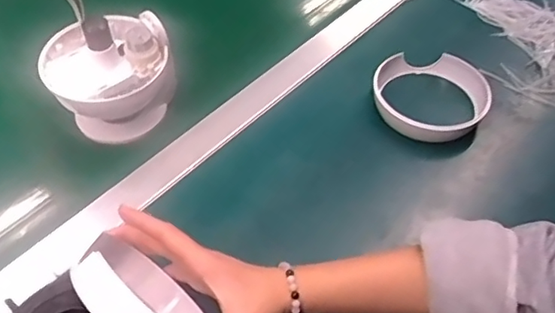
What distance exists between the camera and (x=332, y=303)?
0.409 metres

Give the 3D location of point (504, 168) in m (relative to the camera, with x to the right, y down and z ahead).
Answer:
(0.221, 0.011, 0.540)

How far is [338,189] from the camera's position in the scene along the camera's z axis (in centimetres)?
53.3

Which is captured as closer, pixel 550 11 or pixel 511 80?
pixel 511 80

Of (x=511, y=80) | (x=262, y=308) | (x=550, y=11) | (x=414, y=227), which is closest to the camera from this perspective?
(x=262, y=308)

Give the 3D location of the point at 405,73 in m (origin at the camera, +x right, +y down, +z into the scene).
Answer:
(0.143, -0.093, 0.620)

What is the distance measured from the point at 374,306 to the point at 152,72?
11.61 inches

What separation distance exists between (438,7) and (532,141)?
0.236 metres

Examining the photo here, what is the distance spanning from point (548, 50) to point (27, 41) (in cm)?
73.5

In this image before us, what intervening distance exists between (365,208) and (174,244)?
0.202m

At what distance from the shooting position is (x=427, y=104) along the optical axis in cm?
63.0

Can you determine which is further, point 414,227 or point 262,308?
point 414,227

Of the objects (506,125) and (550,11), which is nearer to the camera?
(506,125)

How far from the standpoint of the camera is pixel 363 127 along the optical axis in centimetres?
57.5

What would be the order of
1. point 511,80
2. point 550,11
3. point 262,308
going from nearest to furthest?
point 262,308 < point 511,80 < point 550,11

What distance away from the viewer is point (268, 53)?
5.520 ft

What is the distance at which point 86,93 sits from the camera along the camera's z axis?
1.665 ft

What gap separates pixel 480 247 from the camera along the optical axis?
0.408m

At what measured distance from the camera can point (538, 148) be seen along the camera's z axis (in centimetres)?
55.3

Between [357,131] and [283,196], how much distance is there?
10.8cm

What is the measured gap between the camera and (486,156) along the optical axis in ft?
1.800

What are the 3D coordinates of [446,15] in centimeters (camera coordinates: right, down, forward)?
(21.2, -17.7, 69.8)

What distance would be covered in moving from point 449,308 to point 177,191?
0.851 ft
